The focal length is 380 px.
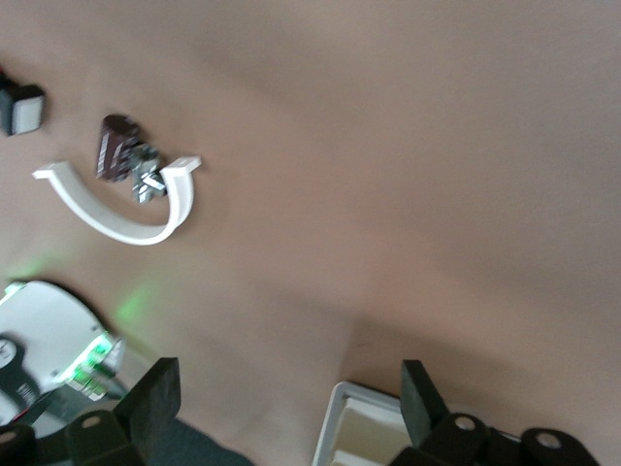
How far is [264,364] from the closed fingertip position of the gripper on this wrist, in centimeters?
38.2

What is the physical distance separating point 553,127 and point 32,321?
649 millimetres

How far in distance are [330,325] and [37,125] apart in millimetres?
367

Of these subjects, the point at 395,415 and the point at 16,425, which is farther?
the point at 395,415

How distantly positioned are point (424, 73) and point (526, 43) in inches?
2.32

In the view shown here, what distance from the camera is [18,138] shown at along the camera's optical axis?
1.317 feet

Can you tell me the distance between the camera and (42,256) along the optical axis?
53.3 cm

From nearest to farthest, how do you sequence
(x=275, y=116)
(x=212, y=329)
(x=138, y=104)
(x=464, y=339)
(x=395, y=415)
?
(x=275, y=116) < (x=138, y=104) < (x=464, y=339) < (x=395, y=415) < (x=212, y=329)

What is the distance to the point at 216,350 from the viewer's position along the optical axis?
54.1 cm

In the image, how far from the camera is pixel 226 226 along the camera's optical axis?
385mm

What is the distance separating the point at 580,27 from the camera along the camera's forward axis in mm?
208

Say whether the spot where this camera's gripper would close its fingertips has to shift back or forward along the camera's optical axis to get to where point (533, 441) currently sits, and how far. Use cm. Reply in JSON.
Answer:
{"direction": "back", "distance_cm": 6.9}

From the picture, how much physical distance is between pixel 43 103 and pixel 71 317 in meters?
0.33

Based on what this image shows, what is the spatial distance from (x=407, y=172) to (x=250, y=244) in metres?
0.18

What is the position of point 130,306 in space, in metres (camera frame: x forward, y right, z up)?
(0.540, -0.264, -0.100)

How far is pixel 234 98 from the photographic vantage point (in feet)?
0.97

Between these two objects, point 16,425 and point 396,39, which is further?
point 396,39

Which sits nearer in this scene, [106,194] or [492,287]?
[492,287]

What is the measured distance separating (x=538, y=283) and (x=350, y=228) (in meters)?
0.16

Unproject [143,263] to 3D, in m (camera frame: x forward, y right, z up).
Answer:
(0.468, -0.213, -0.033)

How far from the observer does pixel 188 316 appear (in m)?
0.51

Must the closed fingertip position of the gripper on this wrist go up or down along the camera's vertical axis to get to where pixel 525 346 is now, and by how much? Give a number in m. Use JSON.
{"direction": "down", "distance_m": 0.042}

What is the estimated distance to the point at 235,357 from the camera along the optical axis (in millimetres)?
537

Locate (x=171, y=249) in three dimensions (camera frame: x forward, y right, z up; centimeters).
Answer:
(43.4, -16.4, -1.4)

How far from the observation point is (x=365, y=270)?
36.3cm

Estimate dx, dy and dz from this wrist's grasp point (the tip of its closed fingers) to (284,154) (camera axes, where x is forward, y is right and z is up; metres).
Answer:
(0.150, -0.014, 0.131)

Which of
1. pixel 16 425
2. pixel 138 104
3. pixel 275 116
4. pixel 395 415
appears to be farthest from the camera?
pixel 395 415
